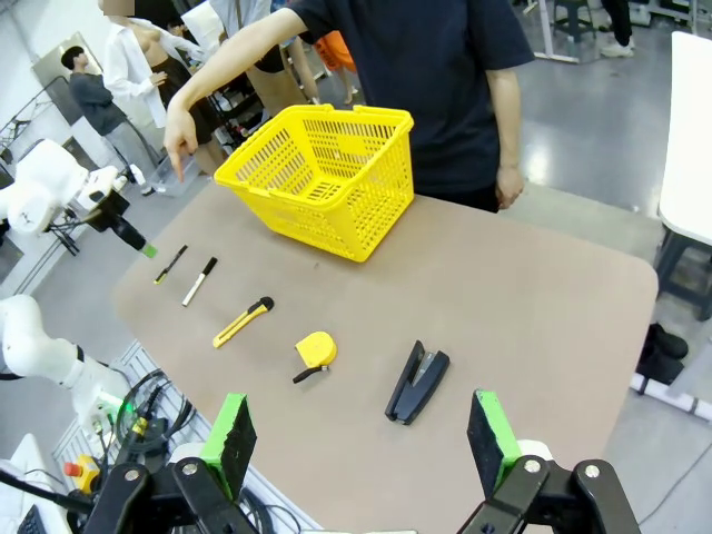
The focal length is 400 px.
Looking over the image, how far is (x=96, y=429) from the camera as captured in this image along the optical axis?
2.716 feet

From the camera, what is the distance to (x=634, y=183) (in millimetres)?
1777

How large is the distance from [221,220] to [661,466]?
1.641 meters

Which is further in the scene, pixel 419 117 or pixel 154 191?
pixel 154 191

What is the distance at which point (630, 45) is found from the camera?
246.9cm

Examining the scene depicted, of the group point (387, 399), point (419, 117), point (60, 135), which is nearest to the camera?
point (387, 399)

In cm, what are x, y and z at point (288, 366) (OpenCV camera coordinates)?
(-11.5, 15.1, 66.3)

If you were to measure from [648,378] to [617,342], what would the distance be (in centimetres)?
98.7

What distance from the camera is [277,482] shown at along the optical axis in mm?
539

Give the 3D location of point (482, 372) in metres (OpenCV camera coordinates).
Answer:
(0.179, 0.135, 0.543)

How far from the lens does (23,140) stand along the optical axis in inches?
112.49

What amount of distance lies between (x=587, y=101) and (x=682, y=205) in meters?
2.236

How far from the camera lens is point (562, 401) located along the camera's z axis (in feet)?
1.557

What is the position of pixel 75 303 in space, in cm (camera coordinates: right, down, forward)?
(-241.5, 22.3, 286.2)

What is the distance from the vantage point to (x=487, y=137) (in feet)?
2.804

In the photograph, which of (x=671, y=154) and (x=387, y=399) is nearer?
(x=387, y=399)

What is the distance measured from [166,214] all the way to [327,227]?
2.930 metres

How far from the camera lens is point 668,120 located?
194.0cm

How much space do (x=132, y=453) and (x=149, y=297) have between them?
1.285ft

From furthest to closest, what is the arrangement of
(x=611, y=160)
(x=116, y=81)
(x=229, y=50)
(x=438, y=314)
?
(x=611, y=160) → (x=116, y=81) → (x=229, y=50) → (x=438, y=314)

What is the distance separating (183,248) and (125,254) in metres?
2.476

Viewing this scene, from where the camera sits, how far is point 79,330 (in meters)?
2.596

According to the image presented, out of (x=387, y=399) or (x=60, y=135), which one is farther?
(x=60, y=135)
